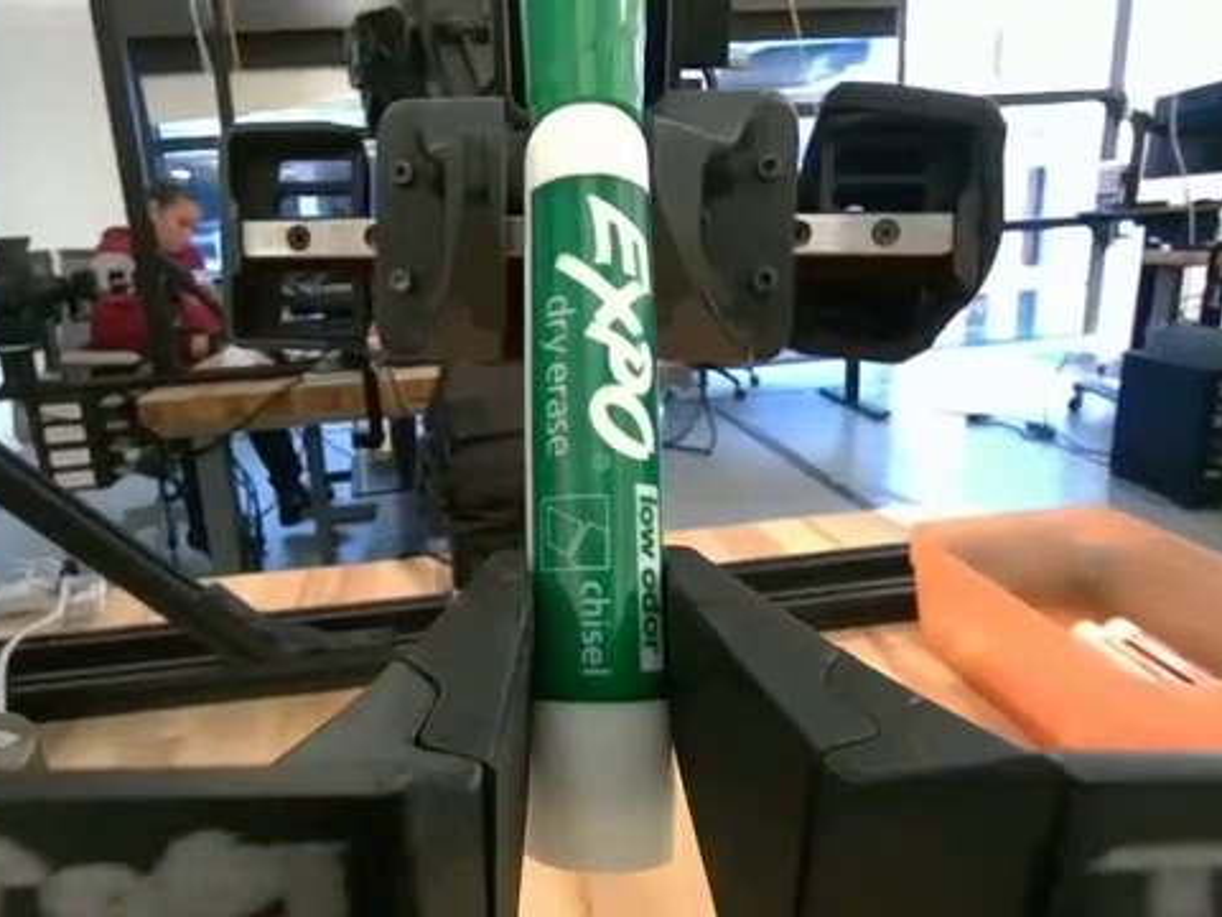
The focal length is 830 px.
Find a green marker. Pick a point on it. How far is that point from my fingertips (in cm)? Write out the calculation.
Where the fingertips would meet: at (611, 593), depth ≈ 10.9 cm
Green marker: at (599, 765), depth ≈ 9.4 cm
Ahead = object depth - fingertip depth = 9.4 - 10.9 = -1.5 cm
Right of the fingertips ≈ -0.3 cm
Down from the fingertips ≈ 1.7 cm
Total distance = √(ahead² + right² + down²) = √((-1.5)² + (-0.3)² + 1.7²) = 2.3 cm
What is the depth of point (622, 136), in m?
0.111
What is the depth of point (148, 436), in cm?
150.5
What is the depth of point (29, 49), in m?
3.561
